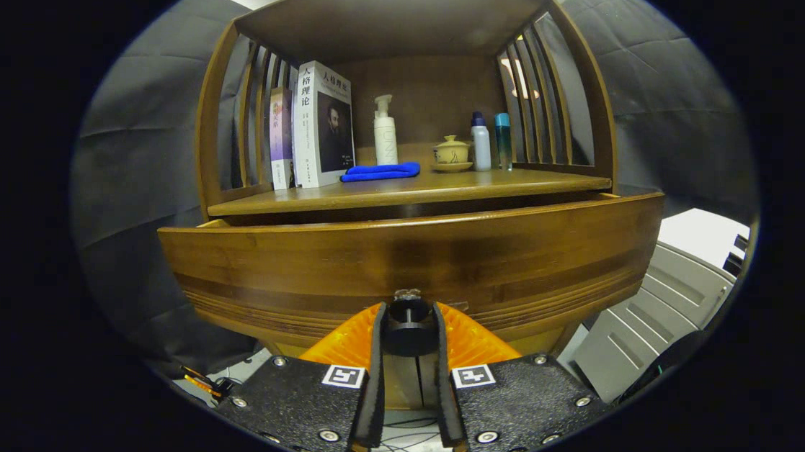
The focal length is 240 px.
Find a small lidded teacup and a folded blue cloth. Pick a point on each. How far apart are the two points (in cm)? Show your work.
Small lidded teacup: at (451, 152), depth ~ 42.1 cm
Folded blue cloth: at (381, 172), depth ~ 40.8 cm
Difference in the image plane ~ 13.5 cm
Depth difference = 42.1 - 40.8 = 1.3 cm
Straight-line distance = sqrt(difference in the image plane**2 + depth difference**2) = sqrt(13.5**2 + 1.3**2) = 13.6 cm
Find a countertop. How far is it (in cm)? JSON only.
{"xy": [403, 196], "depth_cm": 22.0}
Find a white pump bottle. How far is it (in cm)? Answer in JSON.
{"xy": [385, 131], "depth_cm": 43.1}
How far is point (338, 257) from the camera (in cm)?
14.1
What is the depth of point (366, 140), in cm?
53.4
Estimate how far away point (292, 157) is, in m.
0.404
